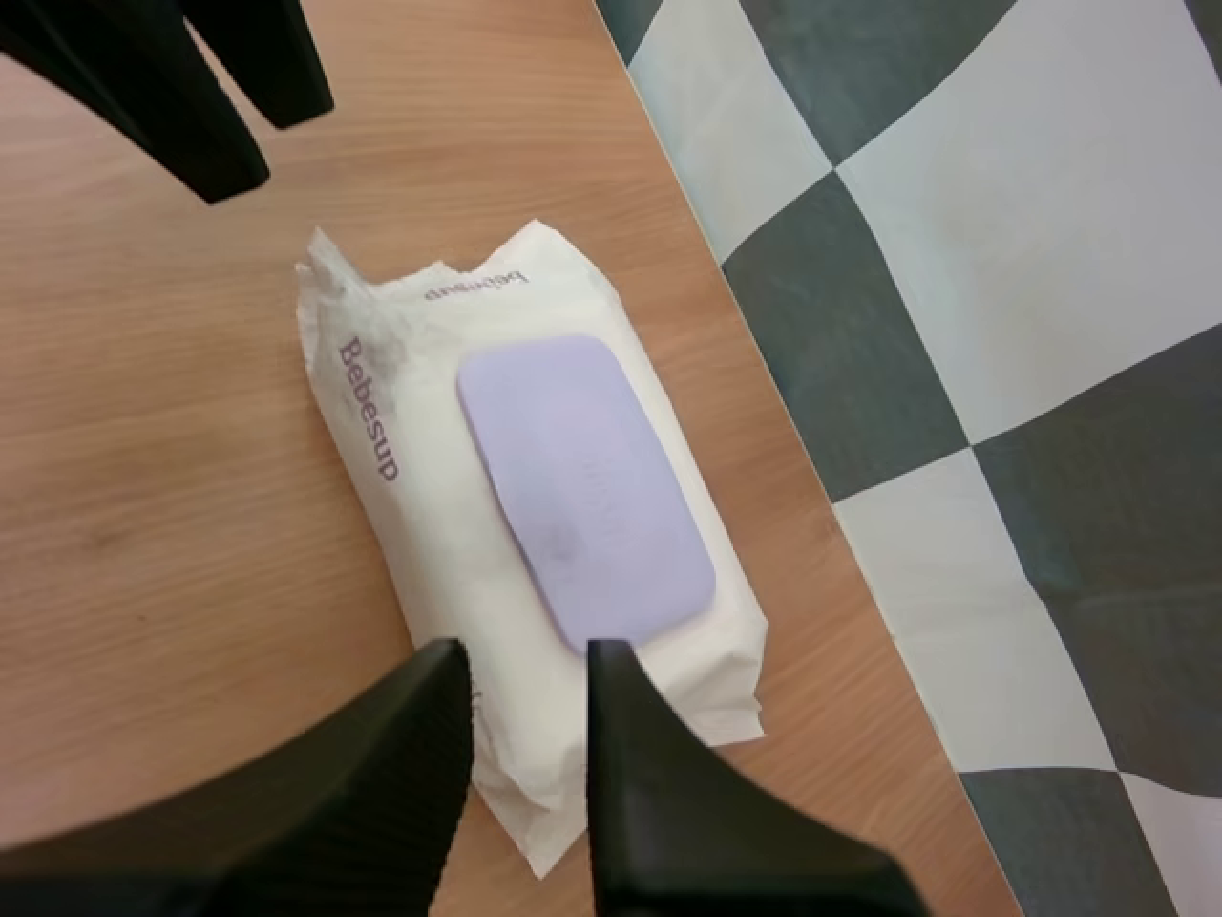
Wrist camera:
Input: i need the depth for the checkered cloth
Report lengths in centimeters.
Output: 32.7 centimeters
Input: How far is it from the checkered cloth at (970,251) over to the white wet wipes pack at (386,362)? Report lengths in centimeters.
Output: 25.5 centimeters
